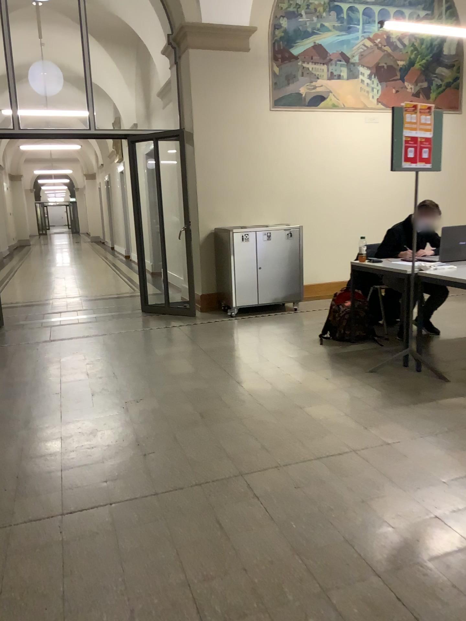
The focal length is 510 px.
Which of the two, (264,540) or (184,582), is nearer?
(184,582)

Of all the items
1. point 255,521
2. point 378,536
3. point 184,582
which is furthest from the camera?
point 255,521

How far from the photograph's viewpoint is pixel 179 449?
2.68m

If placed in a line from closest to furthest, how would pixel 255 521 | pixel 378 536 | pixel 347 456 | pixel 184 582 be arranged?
pixel 184 582 < pixel 378 536 < pixel 255 521 < pixel 347 456

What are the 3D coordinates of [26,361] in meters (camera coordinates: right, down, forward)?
(-1.74, 0.49, 4.38)

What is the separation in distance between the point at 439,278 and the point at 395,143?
984mm

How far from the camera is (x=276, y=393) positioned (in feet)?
11.2

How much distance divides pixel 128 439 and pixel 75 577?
1068mm

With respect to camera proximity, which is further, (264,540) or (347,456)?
(347,456)

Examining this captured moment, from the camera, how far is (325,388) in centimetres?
347

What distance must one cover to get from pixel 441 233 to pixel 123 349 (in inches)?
119

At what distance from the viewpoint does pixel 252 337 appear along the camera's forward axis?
193 inches

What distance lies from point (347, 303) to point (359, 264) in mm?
364

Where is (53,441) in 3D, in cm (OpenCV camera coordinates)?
(-98, 76, 284)

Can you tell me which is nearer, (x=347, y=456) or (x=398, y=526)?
(x=398, y=526)

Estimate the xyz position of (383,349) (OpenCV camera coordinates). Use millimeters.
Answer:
(1262, 380, 4289)

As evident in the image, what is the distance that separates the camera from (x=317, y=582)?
1688 millimetres

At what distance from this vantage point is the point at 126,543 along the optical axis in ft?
6.35

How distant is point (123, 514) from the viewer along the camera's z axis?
6.96 feet

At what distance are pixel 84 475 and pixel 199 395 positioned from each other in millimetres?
1112

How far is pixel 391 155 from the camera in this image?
3477mm

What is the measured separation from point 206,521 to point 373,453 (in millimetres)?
941

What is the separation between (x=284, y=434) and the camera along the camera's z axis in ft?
9.18
